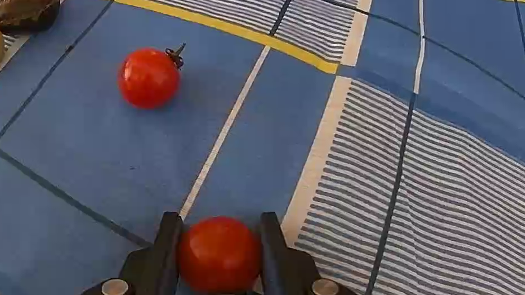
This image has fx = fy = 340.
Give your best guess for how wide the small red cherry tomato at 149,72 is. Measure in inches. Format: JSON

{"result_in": 1.0}

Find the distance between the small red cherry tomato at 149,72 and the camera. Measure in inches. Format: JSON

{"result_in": 5.3}

